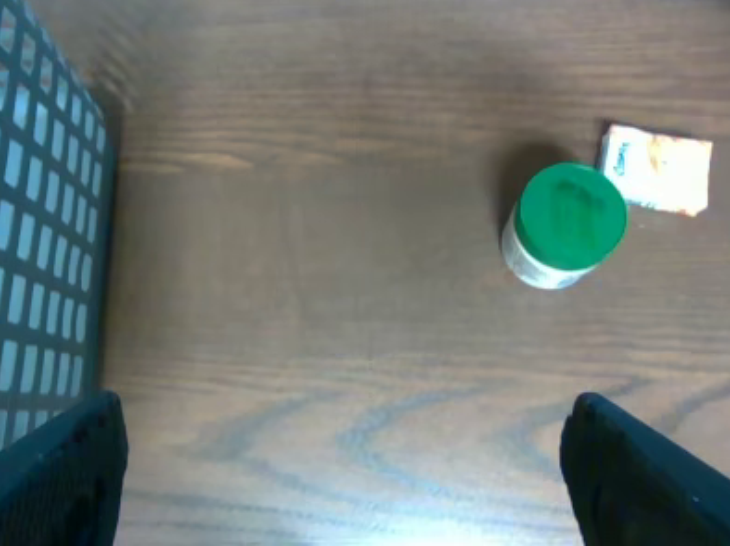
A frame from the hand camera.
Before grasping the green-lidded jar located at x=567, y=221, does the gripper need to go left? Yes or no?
No
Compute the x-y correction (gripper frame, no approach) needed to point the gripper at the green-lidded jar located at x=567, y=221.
14.1 centimeters to the right / 9.6 centimeters down
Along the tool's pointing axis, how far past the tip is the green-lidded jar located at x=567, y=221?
26.1 centimeters
